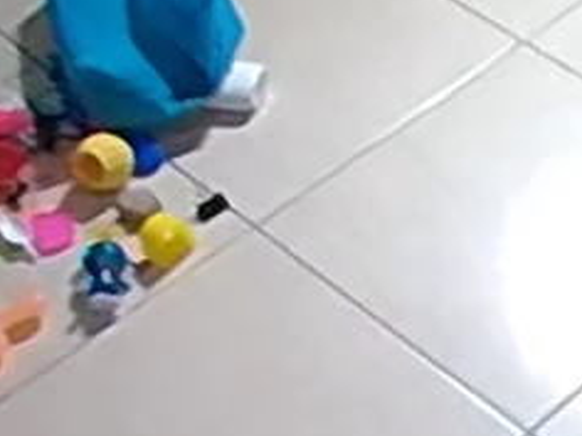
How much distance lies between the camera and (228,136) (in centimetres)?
186.1

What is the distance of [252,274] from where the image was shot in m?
1.70

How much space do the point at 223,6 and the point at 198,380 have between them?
48.8 centimetres

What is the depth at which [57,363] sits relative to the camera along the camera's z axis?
5.398ft

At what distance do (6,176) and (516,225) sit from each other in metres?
0.59

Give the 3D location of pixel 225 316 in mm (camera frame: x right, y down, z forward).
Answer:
(-67, 103, 1650)

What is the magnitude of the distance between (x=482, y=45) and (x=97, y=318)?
23.47 inches

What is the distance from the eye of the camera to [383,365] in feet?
5.18

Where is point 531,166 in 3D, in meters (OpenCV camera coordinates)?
(0.292, -0.064, 1.898)

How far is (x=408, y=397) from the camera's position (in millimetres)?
1537

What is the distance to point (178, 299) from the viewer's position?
169.1 centimetres

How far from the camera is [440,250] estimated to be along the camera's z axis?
1.88 meters

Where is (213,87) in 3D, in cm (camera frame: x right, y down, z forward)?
(-8.7, -15.0, 184.6)

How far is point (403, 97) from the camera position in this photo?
1871mm

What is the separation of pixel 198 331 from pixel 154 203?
194 mm

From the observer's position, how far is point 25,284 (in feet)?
5.61
